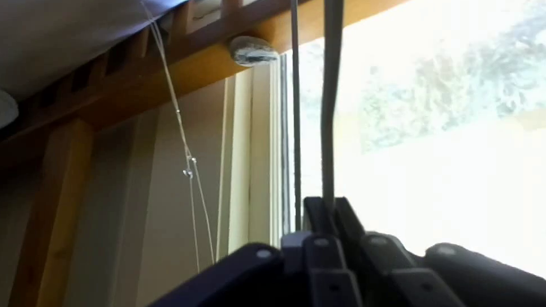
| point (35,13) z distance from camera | 0.665 m. |
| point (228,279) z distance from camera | 0.106 m. |
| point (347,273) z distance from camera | 0.102 m. |
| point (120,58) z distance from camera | 0.741 m. |
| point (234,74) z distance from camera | 0.604 m. |
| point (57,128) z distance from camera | 0.790 m. |
